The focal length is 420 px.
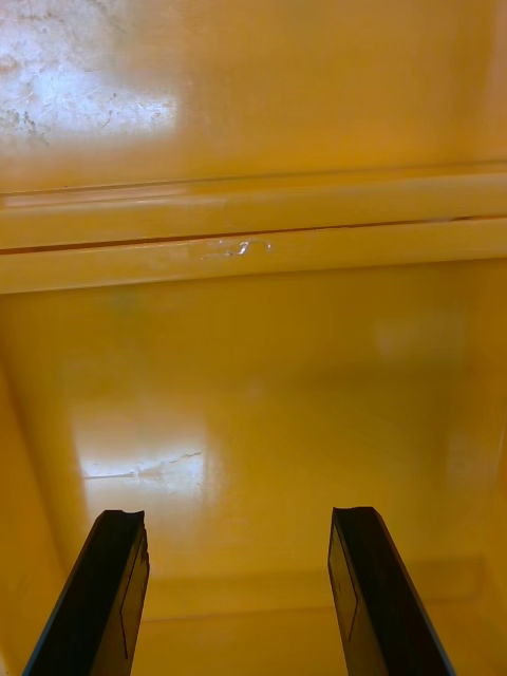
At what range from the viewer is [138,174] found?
20.7cm

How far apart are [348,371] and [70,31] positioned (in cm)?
22.0

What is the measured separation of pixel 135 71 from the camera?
0.630 ft

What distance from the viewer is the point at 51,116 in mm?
198

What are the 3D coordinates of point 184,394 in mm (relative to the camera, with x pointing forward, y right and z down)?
(247, -35, 40)

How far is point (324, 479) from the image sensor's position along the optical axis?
26.8 centimetres

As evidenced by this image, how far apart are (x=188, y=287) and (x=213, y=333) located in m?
0.03

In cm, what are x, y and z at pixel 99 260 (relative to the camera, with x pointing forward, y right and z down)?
(15.7, -5.4, -2.6)

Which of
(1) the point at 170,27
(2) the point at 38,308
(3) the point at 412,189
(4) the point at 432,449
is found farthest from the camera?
(4) the point at 432,449

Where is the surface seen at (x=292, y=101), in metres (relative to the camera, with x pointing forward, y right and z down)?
(0.197, 0.023, -0.108)

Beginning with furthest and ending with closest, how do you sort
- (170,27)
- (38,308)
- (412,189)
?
(38,308)
(170,27)
(412,189)

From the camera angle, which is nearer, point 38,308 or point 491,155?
point 491,155

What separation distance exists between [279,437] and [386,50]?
21.3 cm

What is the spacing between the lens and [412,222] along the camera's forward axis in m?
0.15

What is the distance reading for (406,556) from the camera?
291 millimetres

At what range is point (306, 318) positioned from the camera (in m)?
0.23

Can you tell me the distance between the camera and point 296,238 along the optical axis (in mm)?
155

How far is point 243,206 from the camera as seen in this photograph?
15.1 centimetres

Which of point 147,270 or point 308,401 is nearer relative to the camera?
point 147,270

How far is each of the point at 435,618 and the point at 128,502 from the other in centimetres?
24.0

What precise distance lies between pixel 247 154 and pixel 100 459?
0.660 feet

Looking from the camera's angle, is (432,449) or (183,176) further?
(432,449)

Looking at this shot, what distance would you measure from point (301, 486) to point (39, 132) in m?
0.25
